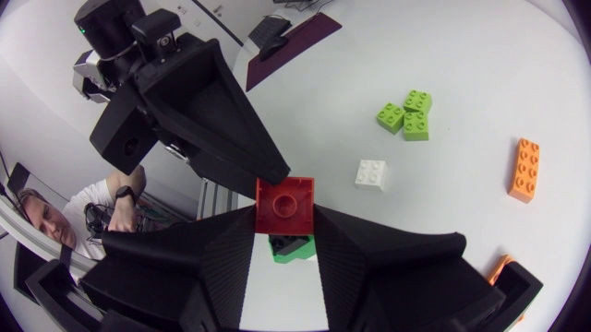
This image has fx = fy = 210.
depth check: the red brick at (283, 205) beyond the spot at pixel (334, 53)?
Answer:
No
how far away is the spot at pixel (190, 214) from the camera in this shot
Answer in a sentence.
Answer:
Judging by eye, the spot at pixel (190, 214) is 56 inches from the camera.
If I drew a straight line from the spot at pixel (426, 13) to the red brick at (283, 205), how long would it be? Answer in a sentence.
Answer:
The distance from the spot at pixel (426, 13) to the red brick at (283, 205) is 20 inches.
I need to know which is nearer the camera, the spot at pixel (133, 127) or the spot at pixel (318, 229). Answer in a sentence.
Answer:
In the comparison between the spot at pixel (133, 127) and the spot at pixel (318, 229), the closer to the camera is the spot at pixel (318, 229).
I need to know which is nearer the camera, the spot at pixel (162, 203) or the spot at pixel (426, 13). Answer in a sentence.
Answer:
Depth-wise, of the spot at pixel (162, 203) and the spot at pixel (426, 13), the nearer is the spot at pixel (426, 13).
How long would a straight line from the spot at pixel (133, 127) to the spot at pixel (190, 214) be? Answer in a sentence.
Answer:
The actual distance between the spot at pixel (133, 127) and the spot at pixel (190, 214) is close to 60 inches.
